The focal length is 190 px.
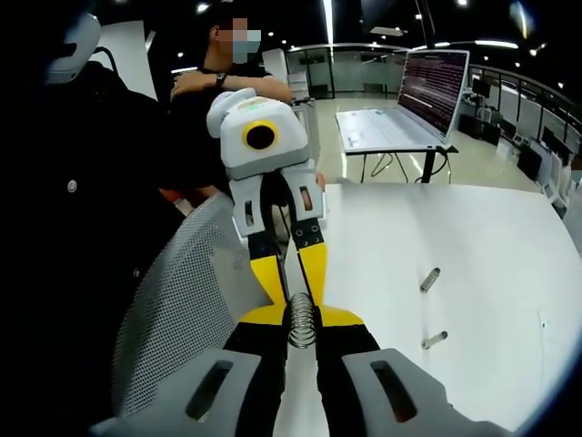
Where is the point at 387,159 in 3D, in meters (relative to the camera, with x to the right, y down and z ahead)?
(1.154, -0.812, 2.214)

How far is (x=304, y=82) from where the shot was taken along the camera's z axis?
4862 millimetres

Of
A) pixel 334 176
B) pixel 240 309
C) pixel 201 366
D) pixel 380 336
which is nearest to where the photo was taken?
pixel 201 366

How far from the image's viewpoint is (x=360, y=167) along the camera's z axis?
2105 millimetres

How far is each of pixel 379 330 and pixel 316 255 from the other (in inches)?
7.64

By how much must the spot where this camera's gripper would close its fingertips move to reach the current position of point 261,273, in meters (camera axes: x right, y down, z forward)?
(-0.031, -0.024, 0.012)

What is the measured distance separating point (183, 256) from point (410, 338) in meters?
0.334

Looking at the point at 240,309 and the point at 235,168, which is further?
the point at 240,309

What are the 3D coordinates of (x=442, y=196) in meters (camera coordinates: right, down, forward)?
(0.392, -0.072, 0.416)

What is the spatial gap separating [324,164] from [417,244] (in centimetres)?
210.0

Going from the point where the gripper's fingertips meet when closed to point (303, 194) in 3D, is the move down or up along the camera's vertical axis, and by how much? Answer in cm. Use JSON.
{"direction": "up", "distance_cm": 8.6}

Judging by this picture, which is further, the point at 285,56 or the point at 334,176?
the point at 285,56

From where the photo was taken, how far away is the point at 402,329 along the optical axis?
0.734ft

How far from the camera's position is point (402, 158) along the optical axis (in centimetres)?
220.7

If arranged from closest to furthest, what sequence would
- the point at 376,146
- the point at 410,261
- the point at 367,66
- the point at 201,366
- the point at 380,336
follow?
the point at 201,366 < the point at 380,336 < the point at 410,261 < the point at 376,146 < the point at 367,66

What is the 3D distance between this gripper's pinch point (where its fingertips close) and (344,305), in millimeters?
176

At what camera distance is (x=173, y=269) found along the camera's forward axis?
195 millimetres

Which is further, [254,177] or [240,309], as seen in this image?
[240,309]

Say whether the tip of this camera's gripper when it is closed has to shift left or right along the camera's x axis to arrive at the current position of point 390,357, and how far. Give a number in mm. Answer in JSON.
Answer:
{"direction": "right", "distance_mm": 29}

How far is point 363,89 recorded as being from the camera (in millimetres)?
4588

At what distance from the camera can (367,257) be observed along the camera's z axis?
13.08 inches

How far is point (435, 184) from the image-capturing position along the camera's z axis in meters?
0.457

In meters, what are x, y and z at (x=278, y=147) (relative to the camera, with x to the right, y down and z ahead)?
(-0.017, -0.063, 0.154)

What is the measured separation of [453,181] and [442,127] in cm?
205.1

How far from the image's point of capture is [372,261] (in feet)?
1.062

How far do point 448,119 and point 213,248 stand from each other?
0.518m
